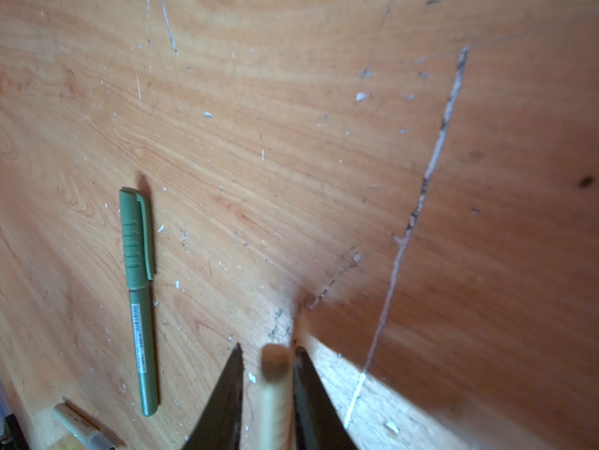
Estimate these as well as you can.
**Question:** ok so pixel (x=226, y=237) and pixel (x=93, y=186), which one is further away from the camera in this shot
**Answer:** Looks like pixel (x=93, y=186).

**Question:** Is distance camera to pixel (x=94, y=175) smaller than 30 cm? True or false?
**Answer:** True.

**Question:** Camera distance of pixel (x=254, y=323)? Roughly is fine.
**Answer:** I'd estimate 12 cm.

**Question:** I'd like the distance from the camera to pixel (x=118, y=382). Roughly is fine.
**Answer:** Pixel (x=118, y=382) sits about 18 cm away.

**Question:** What distance is pixel (x=193, y=252) from the camera at? Roughly is fine.
**Answer:** Close to 13 cm.

